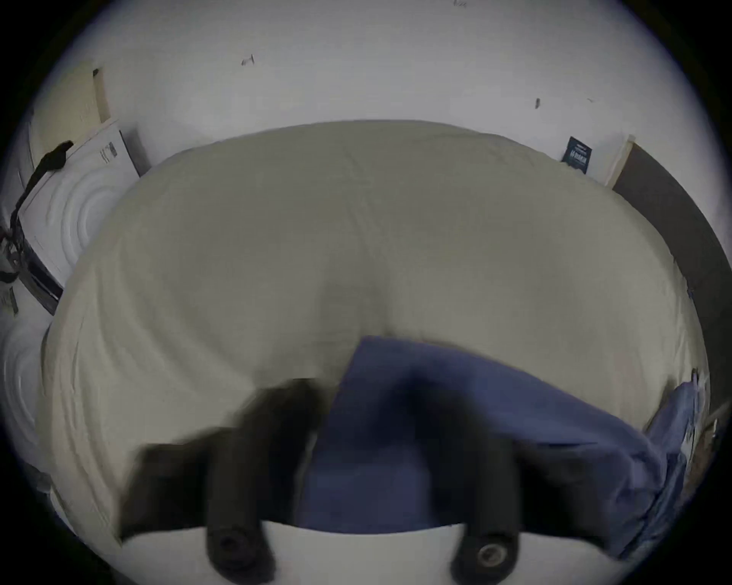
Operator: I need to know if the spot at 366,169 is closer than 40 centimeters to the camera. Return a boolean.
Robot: True
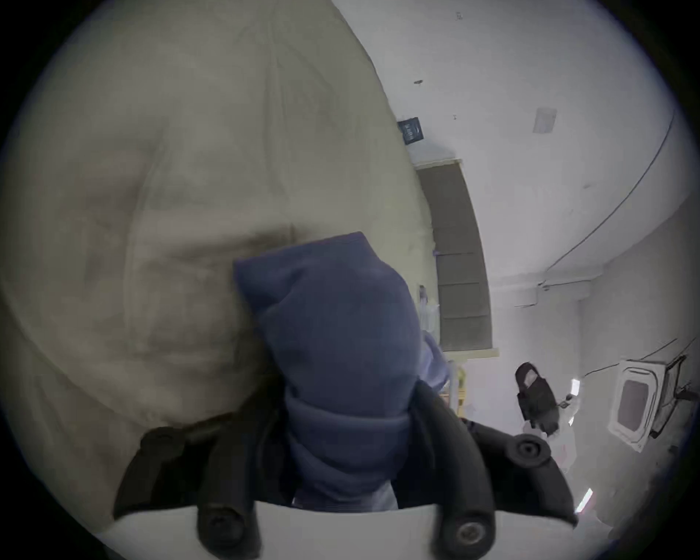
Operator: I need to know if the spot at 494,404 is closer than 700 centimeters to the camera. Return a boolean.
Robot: True
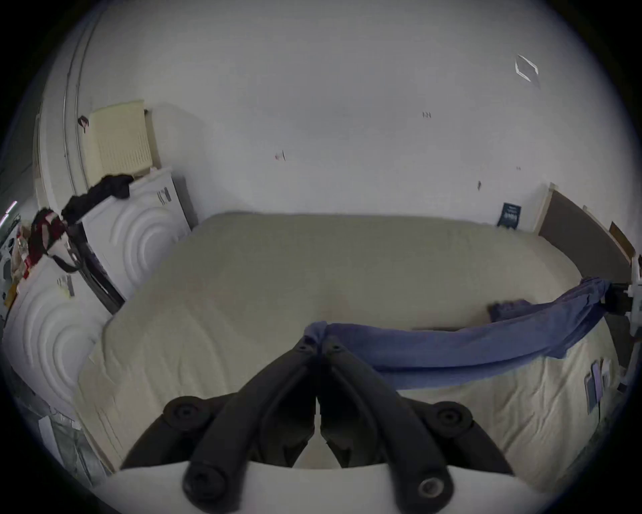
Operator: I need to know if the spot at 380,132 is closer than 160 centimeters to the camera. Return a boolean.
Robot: True
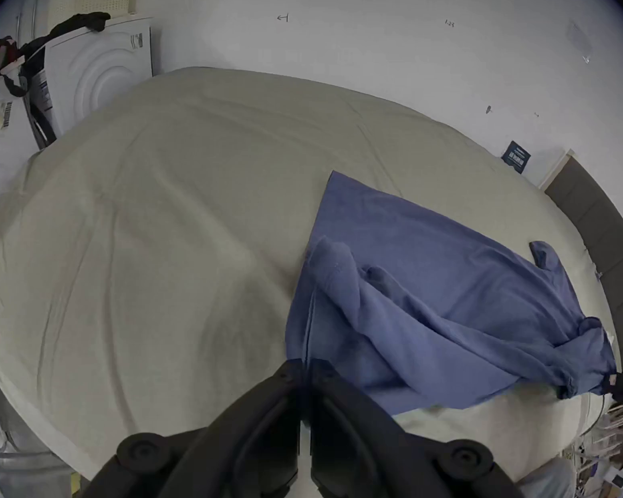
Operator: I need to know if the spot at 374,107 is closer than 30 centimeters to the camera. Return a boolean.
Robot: False
